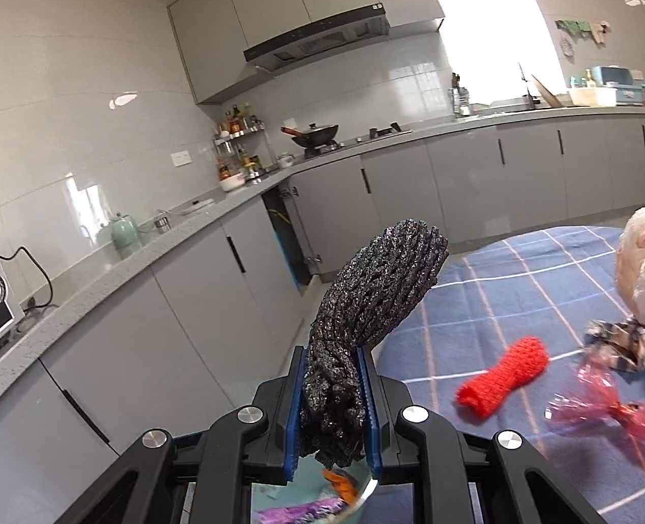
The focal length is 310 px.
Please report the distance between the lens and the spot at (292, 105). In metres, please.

around 2.15 m

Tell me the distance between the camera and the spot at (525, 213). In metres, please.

around 1.63 m

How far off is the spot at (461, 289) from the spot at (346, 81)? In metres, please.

around 2.08 m

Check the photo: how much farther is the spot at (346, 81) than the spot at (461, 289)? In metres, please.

around 1.58 m

